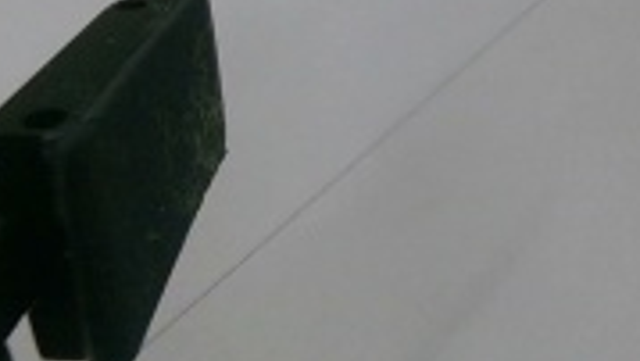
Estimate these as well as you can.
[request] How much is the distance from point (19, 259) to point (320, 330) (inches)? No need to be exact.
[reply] around 5 inches
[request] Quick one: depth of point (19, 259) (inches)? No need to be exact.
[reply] around 3 inches
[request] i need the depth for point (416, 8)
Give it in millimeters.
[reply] around 243 millimeters
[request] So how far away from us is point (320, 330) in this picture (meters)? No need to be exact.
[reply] around 0.19 meters
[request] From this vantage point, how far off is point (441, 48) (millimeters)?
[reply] around 235 millimeters
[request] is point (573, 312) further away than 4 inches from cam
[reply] yep
